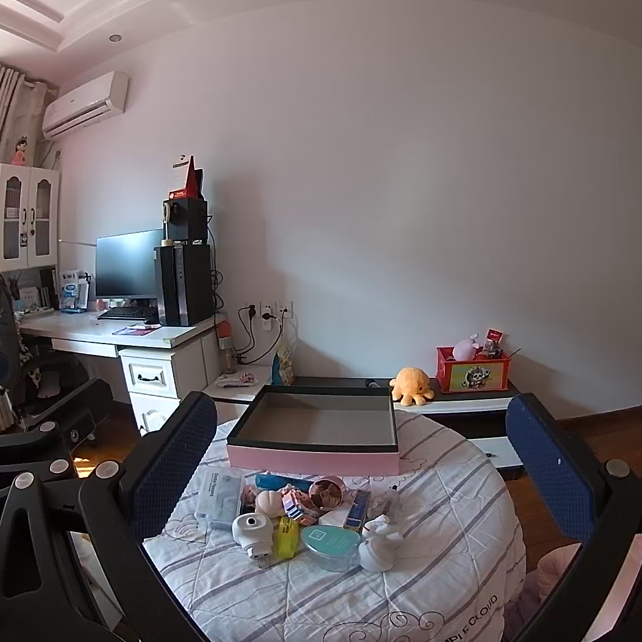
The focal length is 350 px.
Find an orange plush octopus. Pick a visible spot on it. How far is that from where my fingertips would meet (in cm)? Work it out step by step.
Where the fingertips would meet: pixel (361, 393), depth ≈ 12.9 cm
Orange plush octopus: pixel (410, 385), depth ≈ 142.1 cm
Ahead = object depth − fingertip depth = 142.1 − 12.9 = 129.2 cm
Right of the fingertips ≈ 21.6 cm
Down from the fingertips ≈ 33.3 cm
Total distance = √(ahead² + right² + down²) = √(129.2² + 21.6² + 33.3²) = 135.2 cm
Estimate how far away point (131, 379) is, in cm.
122.7
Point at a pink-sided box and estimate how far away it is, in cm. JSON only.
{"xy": [335, 432], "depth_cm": 62.9}
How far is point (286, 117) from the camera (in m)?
1.586
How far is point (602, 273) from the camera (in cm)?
159.0
